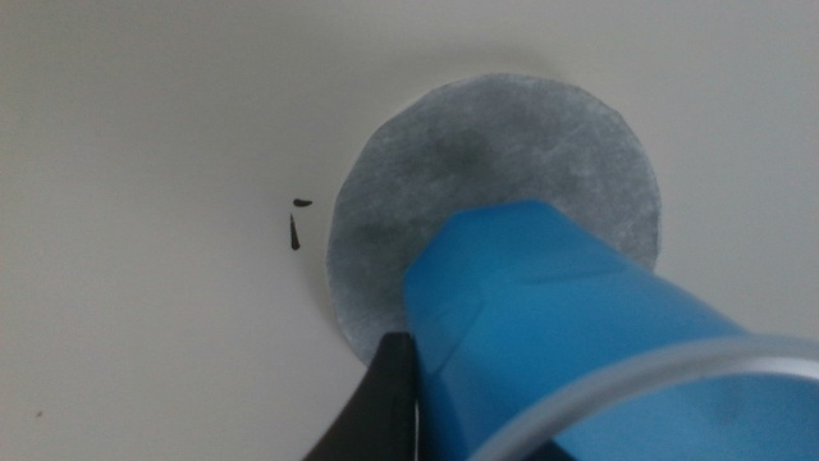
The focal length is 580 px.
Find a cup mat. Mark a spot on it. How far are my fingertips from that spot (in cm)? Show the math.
Where the fingertips would meet: pixel (428, 381), depth ≈ 11.9 cm
Cup mat: pixel (422, 167), depth ≈ 12.7 cm
Ahead = object depth - fingertip depth = 12.7 - 11.9 = 0.8 cm
Right of the fingertips ≈ -0.1 cm
Down from the fingertips ≈ -4.5 cm
Total distance = √(ahead² + right² + down²) = √(0.8² + (-0.1)² + (-4.5)²) = 4.6 cm
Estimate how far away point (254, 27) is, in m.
0.14
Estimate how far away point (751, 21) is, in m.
0.17
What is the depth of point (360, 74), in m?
0.14
